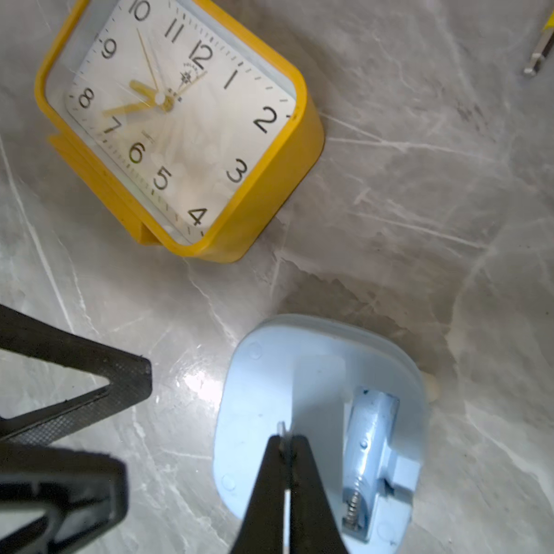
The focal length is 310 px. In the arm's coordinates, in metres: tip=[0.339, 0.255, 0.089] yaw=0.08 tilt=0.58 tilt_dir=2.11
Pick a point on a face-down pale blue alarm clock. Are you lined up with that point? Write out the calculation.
Face-down pale blue alarm clock: pixel (264, 383)
Where the gripper would land: (326, 384)
Offset right in the image ≈ -0.021 m
Offset up in the image ≈ 0.009 m
Image right, in the arm's axes = (cos(yaw), sin(yaw)) = (cos(0.08), sin(0.08)) = (0.997, 0.080)
Image up, in the arm's axes = (-sin(yaw), cos(yaw)) = (-0.080, 0.997)
Move = offset right · image right + offset up · image up = -0.021 · (0.997, 0.080) + 0.009 · (-0.080, 0.997) = (-0.022, 0.007) m
New position = tip + move = (0.339, 0.255) + (-0.022, 0.007) = (0.317, 0.262) m
Distance to move = √((-0.022)² + 0.007²) = 0.023 m
Lined up (within 0.02 m)? 0.023 ≥ 0.02, so no
